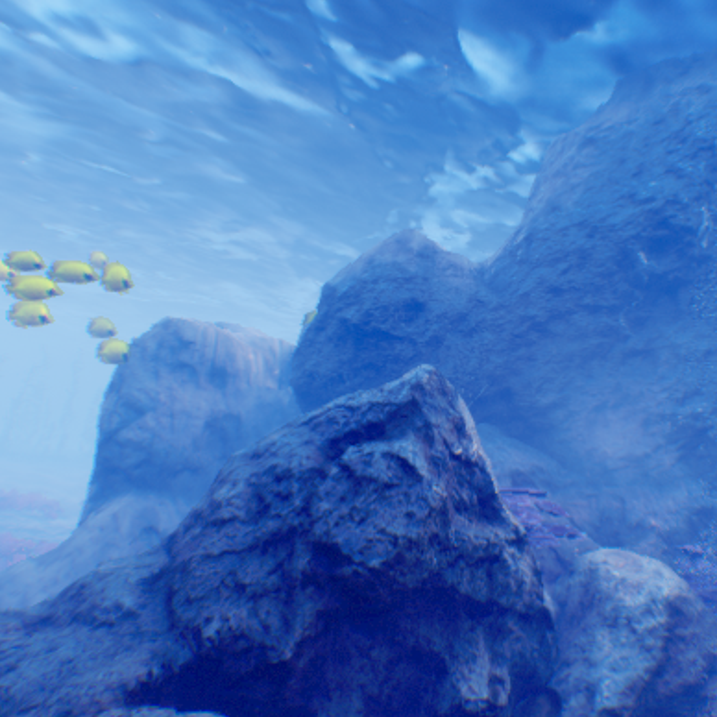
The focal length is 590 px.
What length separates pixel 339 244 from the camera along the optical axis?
2717 cm

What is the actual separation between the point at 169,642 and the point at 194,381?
8814 millimetres

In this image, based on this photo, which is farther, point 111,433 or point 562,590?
point 111,433

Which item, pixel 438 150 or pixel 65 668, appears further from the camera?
pixel 438 150

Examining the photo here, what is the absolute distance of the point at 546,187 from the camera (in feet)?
37.2

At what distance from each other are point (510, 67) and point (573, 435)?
322 inches

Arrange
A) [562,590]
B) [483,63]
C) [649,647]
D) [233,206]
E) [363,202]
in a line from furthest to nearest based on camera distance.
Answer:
[233,206], [363,202], [483,63], [562,590], [649,647]

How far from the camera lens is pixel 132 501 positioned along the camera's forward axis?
1198cm

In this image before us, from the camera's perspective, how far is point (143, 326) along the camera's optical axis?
212 feet

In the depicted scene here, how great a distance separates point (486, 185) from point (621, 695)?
1584cm

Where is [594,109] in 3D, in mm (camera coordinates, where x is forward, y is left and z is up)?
(13304, -5735, 6050)

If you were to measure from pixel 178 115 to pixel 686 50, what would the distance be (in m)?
13.7

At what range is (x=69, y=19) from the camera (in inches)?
558

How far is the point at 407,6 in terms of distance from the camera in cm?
1132

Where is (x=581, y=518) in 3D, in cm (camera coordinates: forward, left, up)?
(927, -363, -257)

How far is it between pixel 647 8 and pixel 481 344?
7013 mm

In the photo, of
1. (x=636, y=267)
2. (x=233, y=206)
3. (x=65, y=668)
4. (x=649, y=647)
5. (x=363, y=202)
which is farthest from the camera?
(x=233, y=206)

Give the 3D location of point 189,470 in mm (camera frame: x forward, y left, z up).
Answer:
(12916, 3304, -2226)

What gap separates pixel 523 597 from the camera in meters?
5.77

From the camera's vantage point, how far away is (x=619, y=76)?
1193 centimetres

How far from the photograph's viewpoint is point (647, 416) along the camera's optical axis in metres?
9.82

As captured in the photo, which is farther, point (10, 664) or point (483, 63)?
point (483, 63)

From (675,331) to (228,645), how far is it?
882 centimetres
